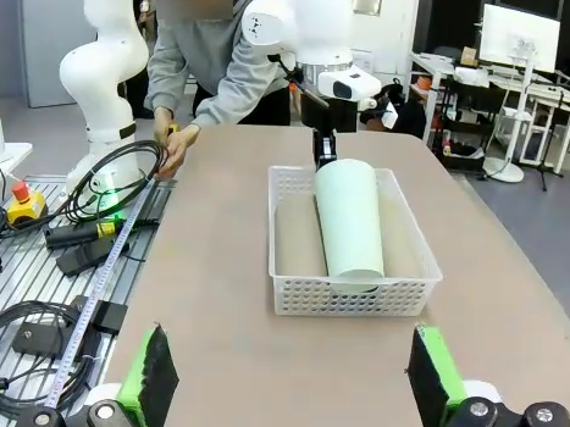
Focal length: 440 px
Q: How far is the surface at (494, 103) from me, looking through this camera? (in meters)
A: About 2.900 meters
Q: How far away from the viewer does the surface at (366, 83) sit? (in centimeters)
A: About 61.5 centimeters
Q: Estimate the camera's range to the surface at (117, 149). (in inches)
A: About 36.8 inches
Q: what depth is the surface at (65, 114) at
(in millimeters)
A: About 3811 millimeters
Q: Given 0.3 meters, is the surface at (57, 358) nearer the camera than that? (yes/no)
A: No
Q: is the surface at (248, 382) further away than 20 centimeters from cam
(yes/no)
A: Yes
